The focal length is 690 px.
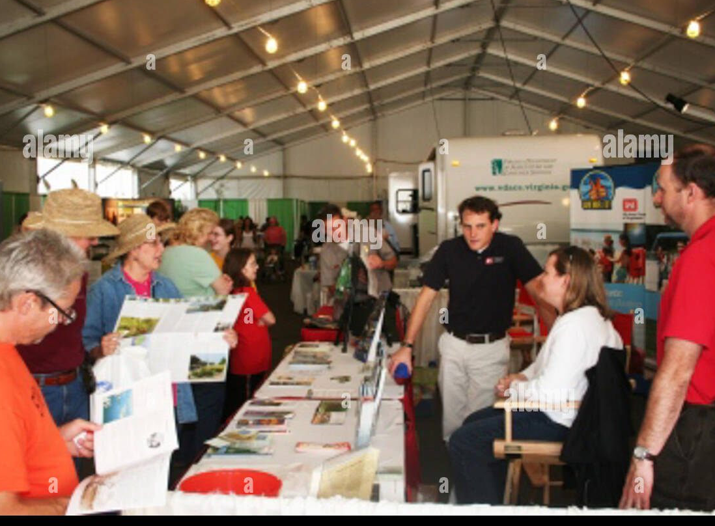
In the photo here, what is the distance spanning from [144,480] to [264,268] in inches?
583

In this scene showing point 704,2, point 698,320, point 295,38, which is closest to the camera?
point 698,320

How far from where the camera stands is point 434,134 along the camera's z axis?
23556 mm

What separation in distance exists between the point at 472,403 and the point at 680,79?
40.3 feet

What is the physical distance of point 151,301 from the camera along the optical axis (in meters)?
2.71

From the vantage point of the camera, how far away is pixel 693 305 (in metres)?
1.93

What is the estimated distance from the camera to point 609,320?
305cm

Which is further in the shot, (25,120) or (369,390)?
(25,120)

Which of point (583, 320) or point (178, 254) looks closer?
point (583, 320)

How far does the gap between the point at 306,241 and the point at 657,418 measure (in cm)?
1274

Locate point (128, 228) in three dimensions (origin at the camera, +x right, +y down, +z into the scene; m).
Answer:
(-1.01, -0.15, 3.04)

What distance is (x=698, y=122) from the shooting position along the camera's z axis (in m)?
16.8

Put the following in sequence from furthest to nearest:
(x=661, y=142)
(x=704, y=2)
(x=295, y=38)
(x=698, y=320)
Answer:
(x=661, y=142) > (x=295, y=38) > (x=704, y=2) > (x=698, y=320)

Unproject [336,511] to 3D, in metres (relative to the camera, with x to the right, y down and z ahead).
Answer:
(-0.04, 0.52, 1.46)

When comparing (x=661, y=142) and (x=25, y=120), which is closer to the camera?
(x=25, y=120)

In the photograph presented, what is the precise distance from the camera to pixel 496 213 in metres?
3.65

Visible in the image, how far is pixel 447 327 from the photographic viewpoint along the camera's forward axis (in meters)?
3.79

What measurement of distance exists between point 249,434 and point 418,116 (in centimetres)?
2181

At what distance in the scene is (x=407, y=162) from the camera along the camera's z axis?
934 inches

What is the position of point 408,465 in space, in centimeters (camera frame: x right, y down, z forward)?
(21, 82, 283)

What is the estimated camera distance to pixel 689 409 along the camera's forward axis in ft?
6.67

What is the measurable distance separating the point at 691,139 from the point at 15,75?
1567cm

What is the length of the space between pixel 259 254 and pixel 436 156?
9.33 metres
